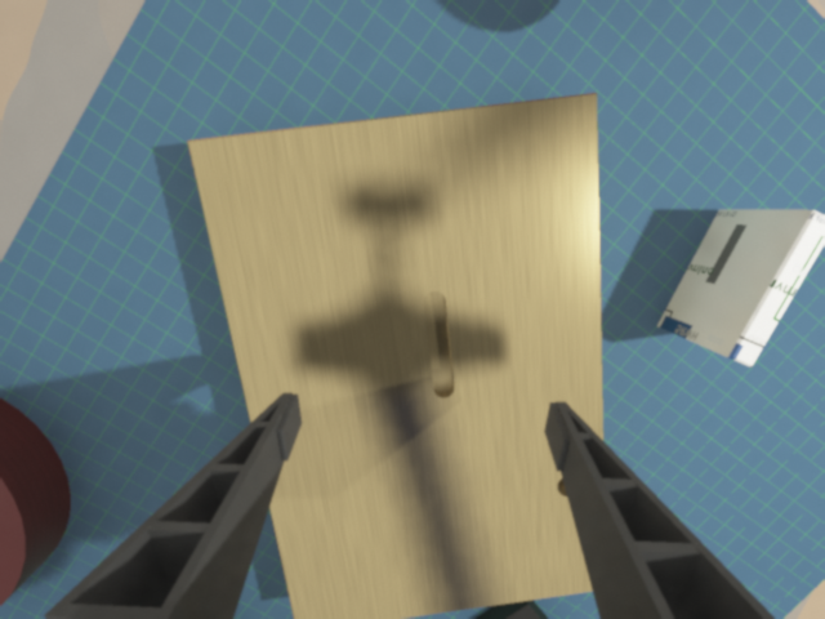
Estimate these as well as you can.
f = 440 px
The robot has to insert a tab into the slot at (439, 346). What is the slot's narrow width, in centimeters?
about 0.8 centimetres

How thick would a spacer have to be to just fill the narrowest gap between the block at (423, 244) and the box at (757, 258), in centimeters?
about 3.4 centimetres

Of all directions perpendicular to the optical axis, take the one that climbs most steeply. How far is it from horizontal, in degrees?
about 13 degrees

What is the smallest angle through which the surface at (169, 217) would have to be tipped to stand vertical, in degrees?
about 90 degrees

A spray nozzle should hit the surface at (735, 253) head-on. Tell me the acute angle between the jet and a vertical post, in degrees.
about 90 degrees

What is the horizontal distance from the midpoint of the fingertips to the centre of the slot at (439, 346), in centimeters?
about 1.4 centimetres

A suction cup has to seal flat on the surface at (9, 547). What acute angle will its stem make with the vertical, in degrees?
about 0 degrees

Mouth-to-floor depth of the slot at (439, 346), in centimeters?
about 0.5 centimetres

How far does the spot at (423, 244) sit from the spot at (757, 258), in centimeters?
about 11.2 centimetres

